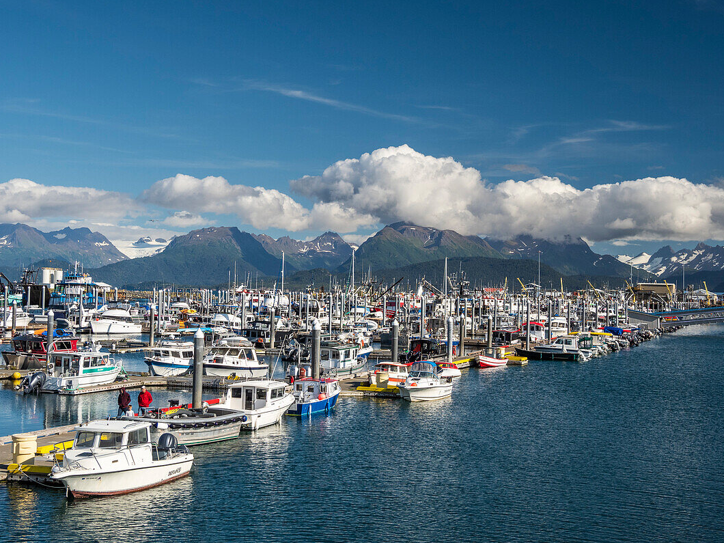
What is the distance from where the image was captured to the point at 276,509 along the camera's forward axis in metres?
31.7

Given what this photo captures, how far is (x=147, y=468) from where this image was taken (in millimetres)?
32348

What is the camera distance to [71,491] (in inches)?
1214

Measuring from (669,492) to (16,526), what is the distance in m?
31.5

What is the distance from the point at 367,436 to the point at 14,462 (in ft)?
73.2

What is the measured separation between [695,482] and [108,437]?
1230 inches

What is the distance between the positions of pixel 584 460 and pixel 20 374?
5332cm

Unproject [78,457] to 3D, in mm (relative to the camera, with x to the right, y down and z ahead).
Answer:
(-12734, 8375, 30711)

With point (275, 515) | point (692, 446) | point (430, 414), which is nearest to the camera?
point (275, 515)

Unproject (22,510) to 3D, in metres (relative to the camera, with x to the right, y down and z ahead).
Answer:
(-14.63, 10.30, 29.46)

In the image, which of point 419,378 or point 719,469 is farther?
point 419,378

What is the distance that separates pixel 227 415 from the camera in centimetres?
4404

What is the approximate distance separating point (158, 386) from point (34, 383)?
10916 millimetres

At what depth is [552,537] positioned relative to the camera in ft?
95.9

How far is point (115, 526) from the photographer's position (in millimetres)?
28462

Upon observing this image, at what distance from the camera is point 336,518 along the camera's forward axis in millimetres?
30991

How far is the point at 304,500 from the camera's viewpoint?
3319 cm

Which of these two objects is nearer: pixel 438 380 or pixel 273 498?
pixel 273 498

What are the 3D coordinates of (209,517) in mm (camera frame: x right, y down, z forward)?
(-6759, 10895, 30333)

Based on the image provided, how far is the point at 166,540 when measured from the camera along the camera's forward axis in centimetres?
2756

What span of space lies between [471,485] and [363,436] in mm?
11918

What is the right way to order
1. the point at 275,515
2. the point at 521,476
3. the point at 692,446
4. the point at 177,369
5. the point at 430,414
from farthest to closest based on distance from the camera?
the point at 177,369
the point at 430,414
the point at 692,446
the point at 521,476
the point at 275,515

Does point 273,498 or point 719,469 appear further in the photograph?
point 719,469
